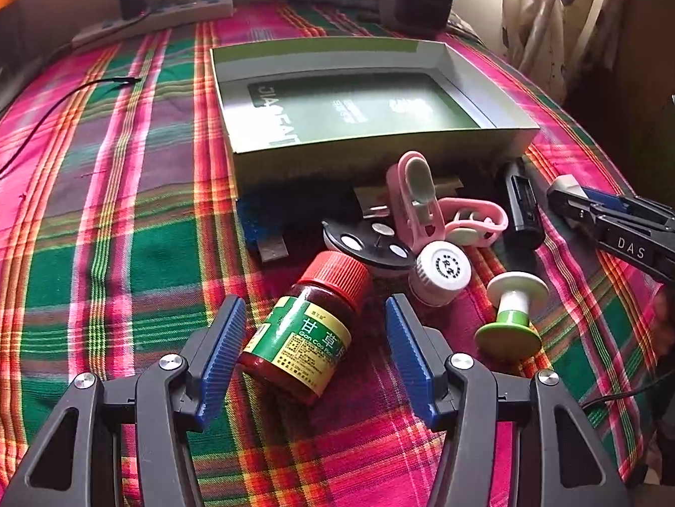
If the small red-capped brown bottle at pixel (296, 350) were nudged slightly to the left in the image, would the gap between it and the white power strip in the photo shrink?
Yes.
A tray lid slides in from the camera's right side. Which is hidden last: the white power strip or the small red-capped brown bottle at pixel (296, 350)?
The white power strip.
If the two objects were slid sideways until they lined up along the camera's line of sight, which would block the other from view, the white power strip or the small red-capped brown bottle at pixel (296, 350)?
The small red-capped brown bottle.
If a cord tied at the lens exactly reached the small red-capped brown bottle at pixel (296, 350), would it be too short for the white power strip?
Yes.
